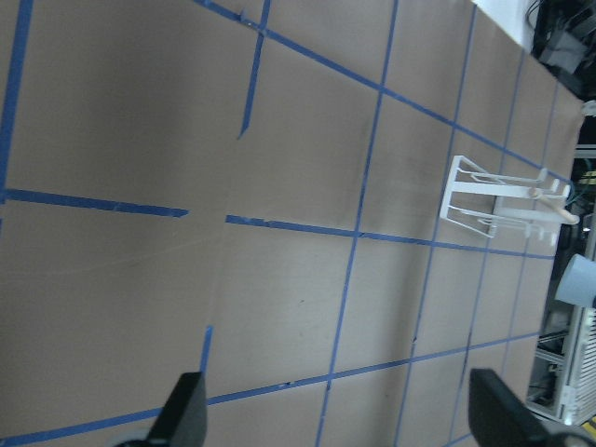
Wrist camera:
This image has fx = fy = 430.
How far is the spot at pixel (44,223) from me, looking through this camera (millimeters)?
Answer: roughly 412 mm
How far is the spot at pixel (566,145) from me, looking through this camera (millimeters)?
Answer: roughly 1288 mm
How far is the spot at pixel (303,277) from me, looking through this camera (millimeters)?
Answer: roughly 647 mm
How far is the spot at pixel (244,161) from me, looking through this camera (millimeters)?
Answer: roughly 551 mm
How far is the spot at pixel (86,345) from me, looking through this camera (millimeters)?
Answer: roughly 453 mm
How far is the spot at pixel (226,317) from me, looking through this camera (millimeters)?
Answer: roughly 566 mm
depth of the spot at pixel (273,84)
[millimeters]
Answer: roughly 564 mm
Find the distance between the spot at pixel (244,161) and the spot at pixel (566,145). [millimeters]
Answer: roughly 1149 mm
